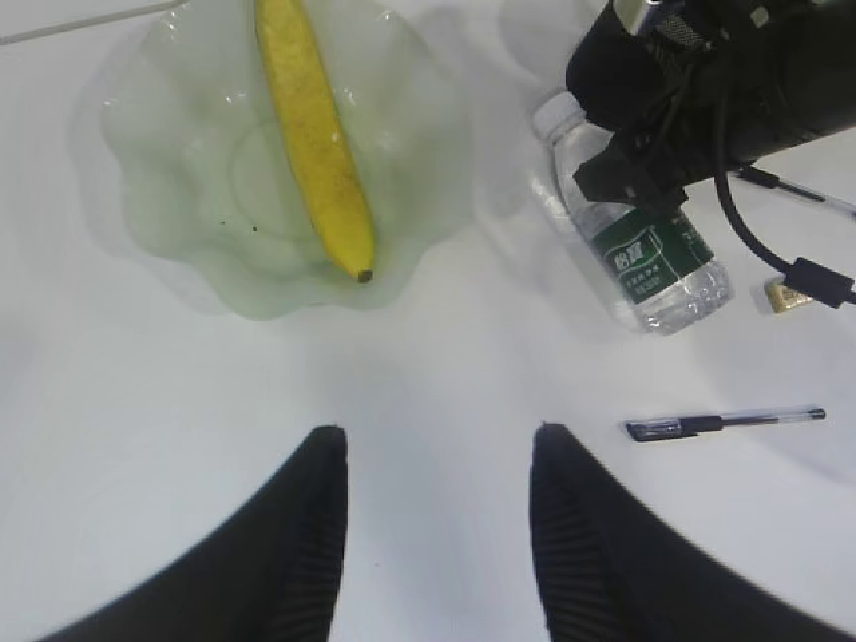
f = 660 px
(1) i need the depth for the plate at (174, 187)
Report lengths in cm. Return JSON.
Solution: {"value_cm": 40.1}
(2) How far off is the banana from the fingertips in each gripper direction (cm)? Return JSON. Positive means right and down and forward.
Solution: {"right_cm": -7.5, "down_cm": -2.1, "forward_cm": 32.3}
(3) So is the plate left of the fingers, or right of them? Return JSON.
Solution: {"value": "left"}
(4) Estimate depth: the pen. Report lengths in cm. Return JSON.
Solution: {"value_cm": 45.5}
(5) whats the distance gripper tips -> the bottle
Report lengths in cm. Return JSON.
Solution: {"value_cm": 33.7}
